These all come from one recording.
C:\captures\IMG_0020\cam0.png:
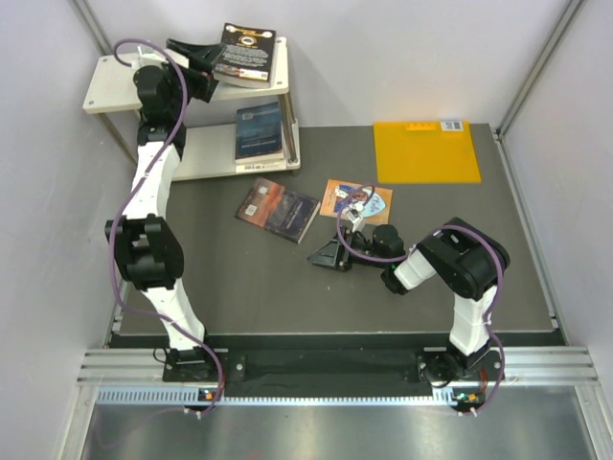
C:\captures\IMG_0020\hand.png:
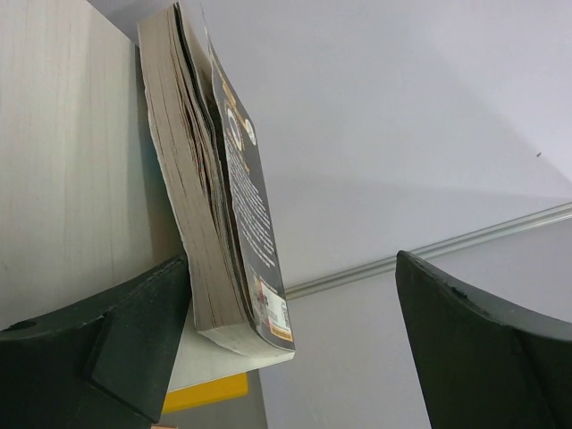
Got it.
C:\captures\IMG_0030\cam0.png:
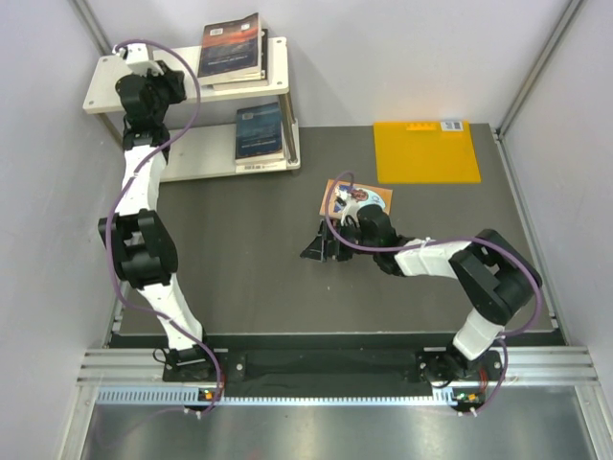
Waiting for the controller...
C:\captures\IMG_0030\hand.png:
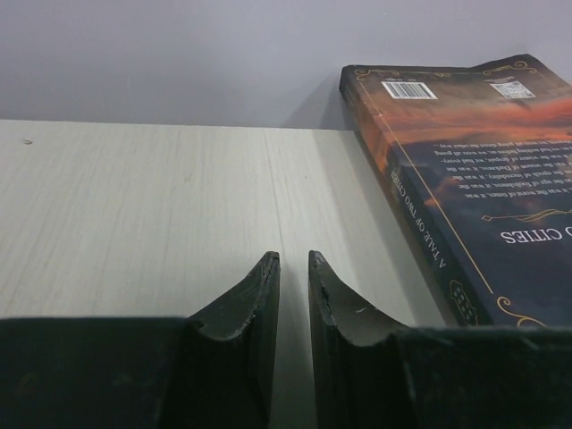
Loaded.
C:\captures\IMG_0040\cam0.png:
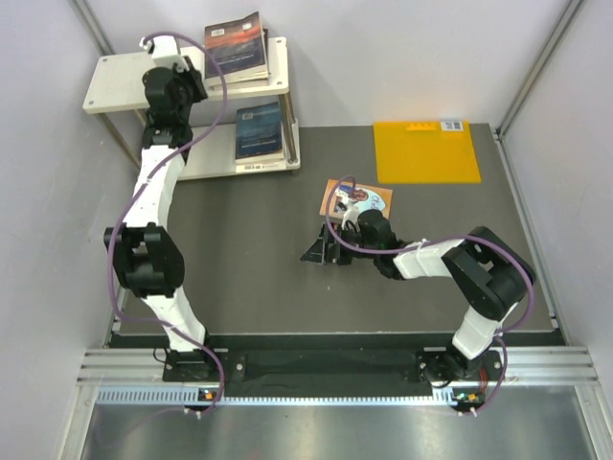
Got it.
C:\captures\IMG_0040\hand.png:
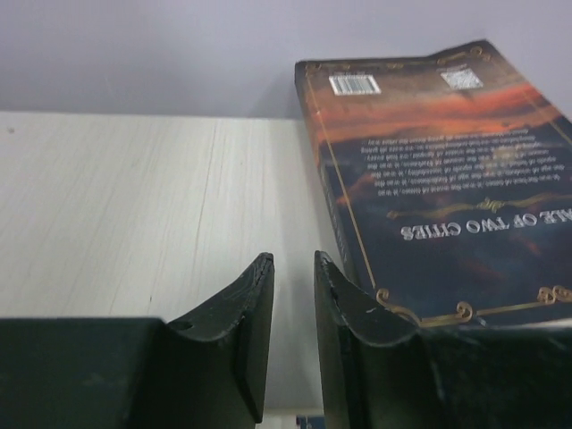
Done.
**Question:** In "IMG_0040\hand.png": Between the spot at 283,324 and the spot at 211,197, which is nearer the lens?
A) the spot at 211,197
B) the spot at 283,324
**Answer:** B) the spot at 283,324

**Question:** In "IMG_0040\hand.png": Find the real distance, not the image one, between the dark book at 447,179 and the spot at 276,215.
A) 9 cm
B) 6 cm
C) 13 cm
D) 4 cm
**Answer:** A) 9 cm

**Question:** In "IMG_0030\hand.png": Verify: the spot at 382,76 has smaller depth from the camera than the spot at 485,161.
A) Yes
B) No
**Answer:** B) No

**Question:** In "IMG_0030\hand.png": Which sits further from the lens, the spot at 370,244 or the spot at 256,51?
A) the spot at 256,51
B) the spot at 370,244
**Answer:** A) the spot at 256,51

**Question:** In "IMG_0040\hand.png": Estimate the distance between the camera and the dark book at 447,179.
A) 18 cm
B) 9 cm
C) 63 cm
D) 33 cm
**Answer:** A) 18 cm

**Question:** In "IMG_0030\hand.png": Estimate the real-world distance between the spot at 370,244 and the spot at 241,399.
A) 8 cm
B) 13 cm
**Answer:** B) 13 cm

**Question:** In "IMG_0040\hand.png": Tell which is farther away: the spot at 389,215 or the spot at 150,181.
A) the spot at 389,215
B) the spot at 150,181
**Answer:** B) the spot at 150,181

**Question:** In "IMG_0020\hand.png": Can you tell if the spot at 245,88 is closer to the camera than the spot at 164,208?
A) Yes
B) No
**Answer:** B) No

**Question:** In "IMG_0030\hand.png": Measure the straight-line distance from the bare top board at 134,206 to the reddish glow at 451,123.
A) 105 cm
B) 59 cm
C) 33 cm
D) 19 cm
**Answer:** D) 19 cm

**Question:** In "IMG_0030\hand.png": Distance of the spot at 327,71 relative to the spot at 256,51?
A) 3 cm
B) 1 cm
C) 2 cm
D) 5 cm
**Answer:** D) 5 cm

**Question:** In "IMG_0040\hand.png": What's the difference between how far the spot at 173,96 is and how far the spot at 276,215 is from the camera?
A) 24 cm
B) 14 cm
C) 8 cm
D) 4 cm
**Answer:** C) 8 cm

